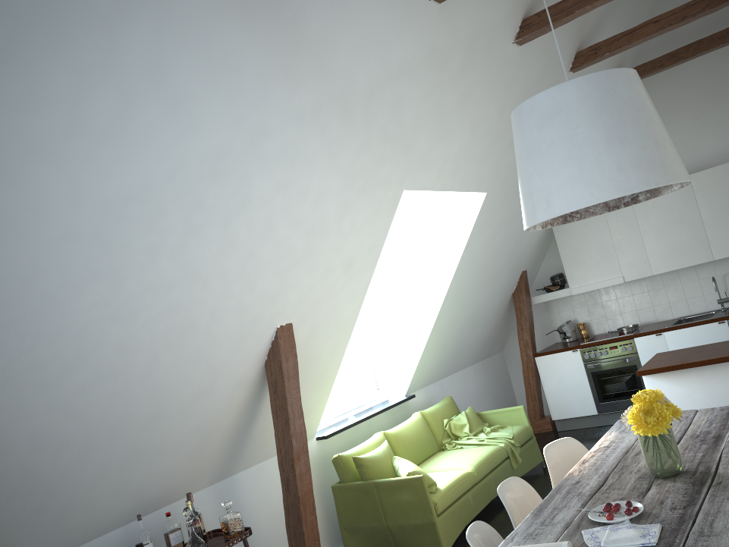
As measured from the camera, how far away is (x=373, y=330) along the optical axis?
6.78 metres

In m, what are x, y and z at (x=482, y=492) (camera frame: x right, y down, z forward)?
(0.93, 1.74, 5.34)

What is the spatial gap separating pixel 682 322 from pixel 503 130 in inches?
133

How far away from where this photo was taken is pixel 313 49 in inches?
135

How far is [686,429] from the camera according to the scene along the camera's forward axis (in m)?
3.50

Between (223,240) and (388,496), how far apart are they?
243 cm

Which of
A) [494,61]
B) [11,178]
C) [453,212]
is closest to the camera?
[11,178]

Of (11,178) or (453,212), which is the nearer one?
(11,178)

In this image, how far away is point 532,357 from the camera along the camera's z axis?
7.80 meters

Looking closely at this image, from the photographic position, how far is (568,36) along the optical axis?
5829 mm

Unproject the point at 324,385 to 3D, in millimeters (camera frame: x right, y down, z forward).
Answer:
(-309, 859, 5174)

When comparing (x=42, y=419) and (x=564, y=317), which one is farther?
(x=564, y=317)

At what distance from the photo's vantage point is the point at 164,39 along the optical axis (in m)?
2.72

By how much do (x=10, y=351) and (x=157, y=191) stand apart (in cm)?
91

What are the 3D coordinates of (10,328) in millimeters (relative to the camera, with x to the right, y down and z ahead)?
(-1452, 228, 2760)

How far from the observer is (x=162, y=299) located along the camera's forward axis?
133 inches

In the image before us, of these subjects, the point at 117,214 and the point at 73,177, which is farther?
the point at 117,214

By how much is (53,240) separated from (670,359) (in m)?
4.19

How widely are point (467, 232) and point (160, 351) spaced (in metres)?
3.35

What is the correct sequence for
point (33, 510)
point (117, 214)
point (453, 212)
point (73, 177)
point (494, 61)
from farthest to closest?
1. point (453, 212)
2. point (494, 61)
3. point (33, 510)
4. point (117, 214)
5. point (73, 177)

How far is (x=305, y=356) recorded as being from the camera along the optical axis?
187 inches

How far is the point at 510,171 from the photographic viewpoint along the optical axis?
6.17 meters

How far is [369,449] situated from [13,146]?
3.74m
